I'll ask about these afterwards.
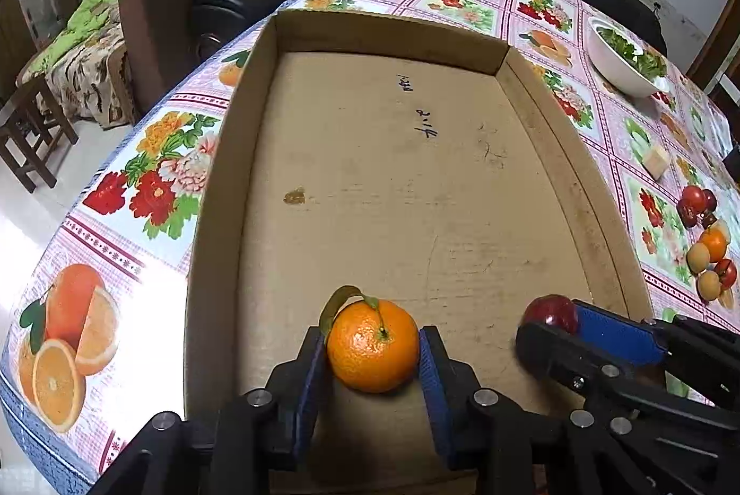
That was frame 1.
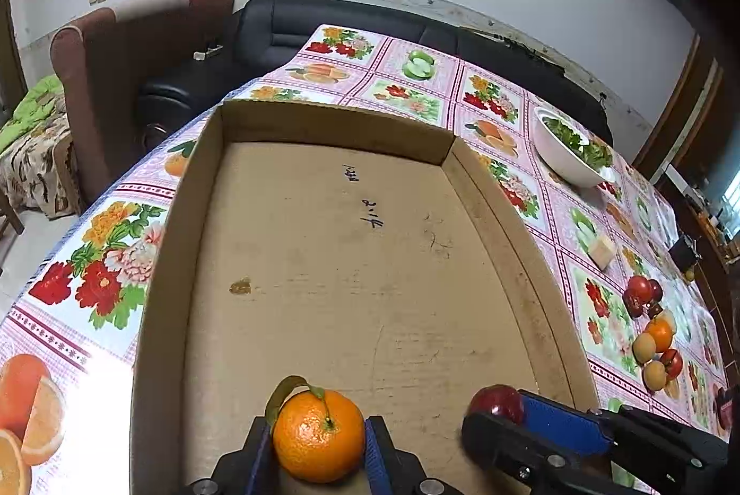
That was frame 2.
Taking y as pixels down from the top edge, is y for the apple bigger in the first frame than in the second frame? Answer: no
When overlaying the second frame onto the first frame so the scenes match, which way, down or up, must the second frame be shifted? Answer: up
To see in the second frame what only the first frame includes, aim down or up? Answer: down
